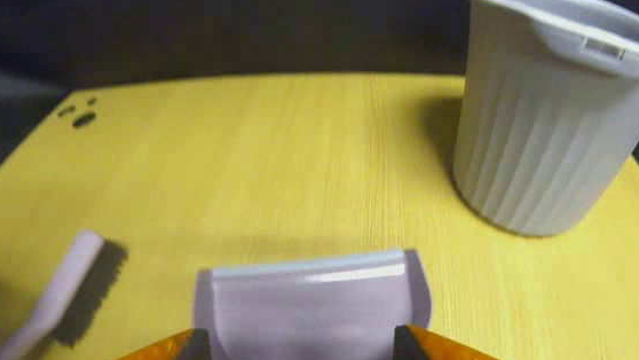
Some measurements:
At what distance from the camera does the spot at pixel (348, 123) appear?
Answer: 50.4 cm
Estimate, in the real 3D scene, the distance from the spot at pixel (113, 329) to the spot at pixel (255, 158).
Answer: 28.2 cm
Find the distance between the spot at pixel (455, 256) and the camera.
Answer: 33.6 cm
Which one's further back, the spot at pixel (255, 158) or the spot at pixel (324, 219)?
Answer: The spot at pixel (255, 158)
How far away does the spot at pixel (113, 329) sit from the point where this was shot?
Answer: 27.7 cm
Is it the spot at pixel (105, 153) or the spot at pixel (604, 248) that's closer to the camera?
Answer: The spot at pixel (604, 248)
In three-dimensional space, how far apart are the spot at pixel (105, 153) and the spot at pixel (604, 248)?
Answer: 67.0 cm
